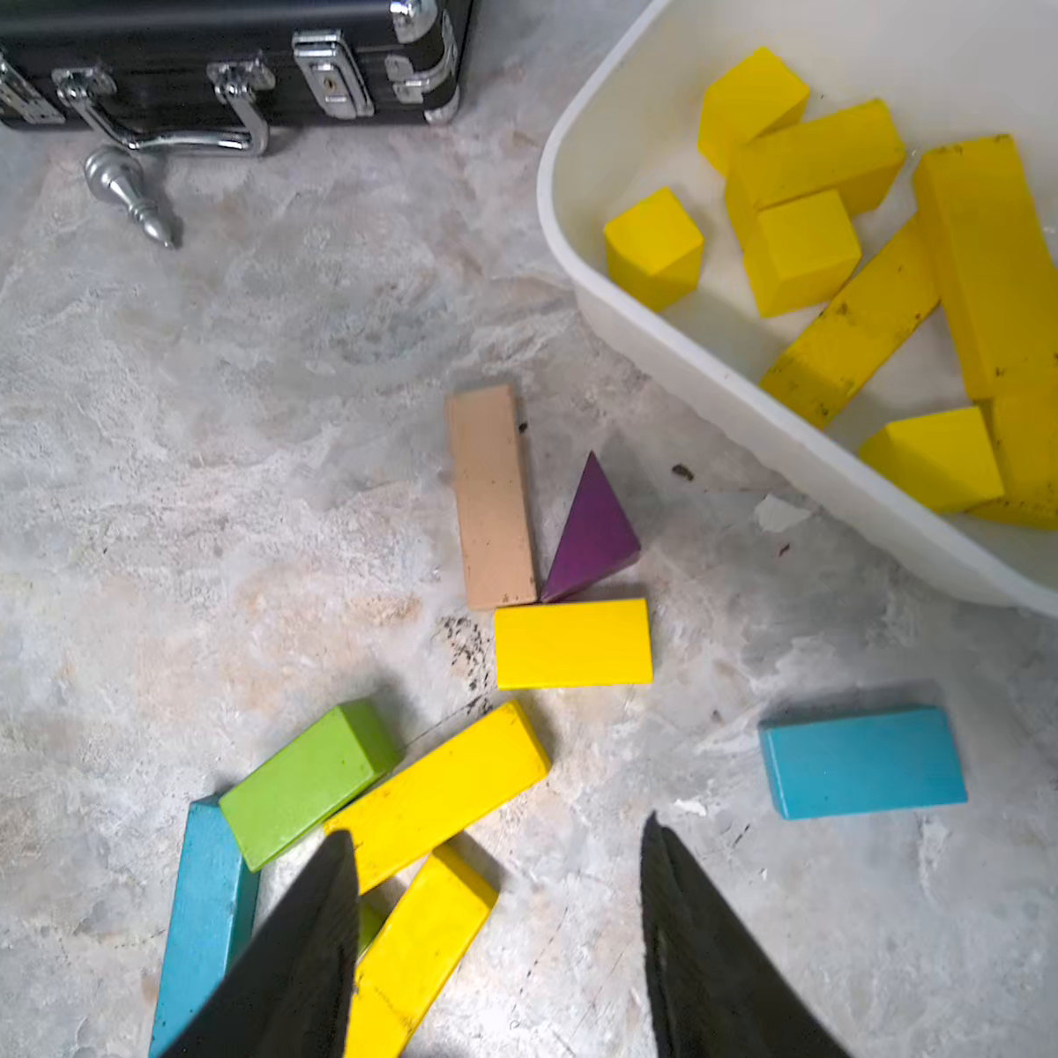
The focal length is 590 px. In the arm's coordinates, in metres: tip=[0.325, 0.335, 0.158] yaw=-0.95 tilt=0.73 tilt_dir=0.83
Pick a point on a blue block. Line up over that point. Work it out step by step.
Blue block: pixel (879, 762)
Going straight down, the gripper lands at: (557, 755)
Offset right in the picture ≈ 0.111 m
Offset up in the picture ≈ 0.002 m
Picture right, in the arm's axes = (cos(yaw), sin(yaw)) = (cos(-0.95), sin(-0.95)) = (0.582, -0.813)
Picture up, in the arm's axes = (-sin(yaw), cos(yaw)) = (0.813, 0.582)
Move = offset right × picture right + offset up × picture up = 0.111 × (0.582, -0.813) + 0.002 × (0.813, 0.582) = (0.066, -0.089) m
New position = tip + move = (0.325, 0.335) + (0.066, -0.089) = (0.391, 0.246) m
Length of the move = √(0.066² + (-0.089)²) = 0.111 m
Lined up before the move (within 0.02 m)? 0.111 ≥ 0.02, so no
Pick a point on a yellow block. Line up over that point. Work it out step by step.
Yellow block: pixel (491, 762)
Going straight down, the gripper lands at: (557, 755)
Offset right in the picture ≈ -0.025 m
Offset up in the picture ≈ -0.002 m
Picture right, in the arm's axes = (cos(yaw), sin(yaw)) = (cos(-0.95), sin(-0.95)) = (0.582, -0.813)
Picture up, in the arm's axes = (-sin(yaw), cos(yaw)) = (0.813, 0.582)
Move = offset right × picture right + offset up × picture up = -0.025 × (0.582, -0.813) + (-0.002) × (0.813, 0.582) = (-0.016, 0.019) m
New position = tip + move = (0.325, 0.335) + (-0.016, 0.019) = (0.309, 0.354) m
Length of the move = √((-0.016)² + 0.019²) = 0.025 m
Lined up before the move (within 0.02 m)? 0.025 ≥ 0.02, so no
